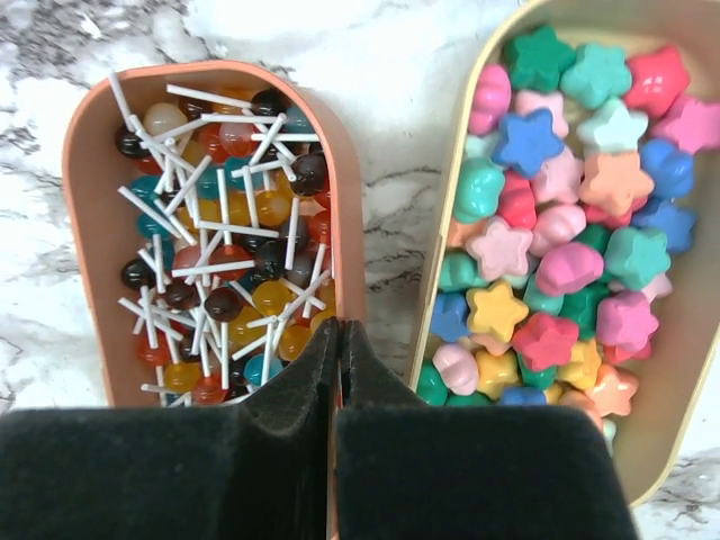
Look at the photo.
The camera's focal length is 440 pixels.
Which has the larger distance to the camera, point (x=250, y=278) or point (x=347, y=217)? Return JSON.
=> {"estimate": "point (x=250, y=278)"}
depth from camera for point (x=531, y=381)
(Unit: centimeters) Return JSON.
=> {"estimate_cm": 17.9}
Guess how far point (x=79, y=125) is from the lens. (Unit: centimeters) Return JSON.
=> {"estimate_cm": 15.1}
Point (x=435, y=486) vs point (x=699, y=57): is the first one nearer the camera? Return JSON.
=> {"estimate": true}
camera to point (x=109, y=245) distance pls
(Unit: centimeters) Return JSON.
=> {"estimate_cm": 17.1}
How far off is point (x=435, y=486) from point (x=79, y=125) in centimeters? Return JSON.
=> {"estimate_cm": 17.2}
